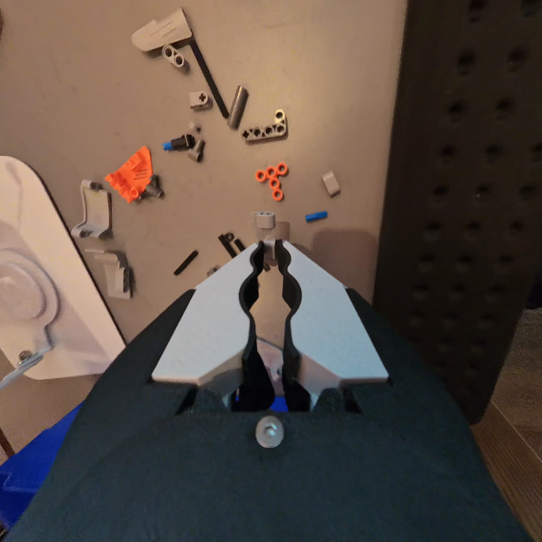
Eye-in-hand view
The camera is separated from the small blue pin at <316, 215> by 0.173 metres.
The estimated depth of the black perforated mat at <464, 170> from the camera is 0.137 metres.
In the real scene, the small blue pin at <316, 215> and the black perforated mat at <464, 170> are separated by 0.090 metres, point to point.
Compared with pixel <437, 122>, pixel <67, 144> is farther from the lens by 0.055 metres.
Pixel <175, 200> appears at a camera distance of 0.191 metres.
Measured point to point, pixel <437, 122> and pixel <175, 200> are 0.184 metres apart.
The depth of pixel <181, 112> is 0.167 metres.
